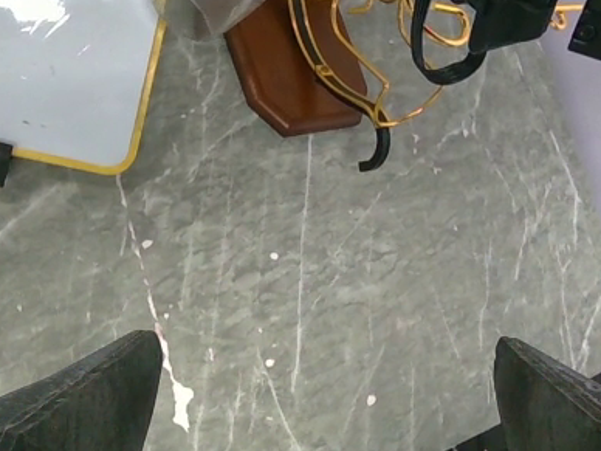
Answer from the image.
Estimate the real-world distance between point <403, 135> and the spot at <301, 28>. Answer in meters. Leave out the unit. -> 0.155
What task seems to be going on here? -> Unclear; possibly tidying or picking up items
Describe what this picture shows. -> A grey marble-patterned surface with pale streaks is seen from above, with a yellow-edged white panel, a reddish-brown angular piece, and gold-coloured wire with black parts near the top, and two dark gripper fingers at the bottom.
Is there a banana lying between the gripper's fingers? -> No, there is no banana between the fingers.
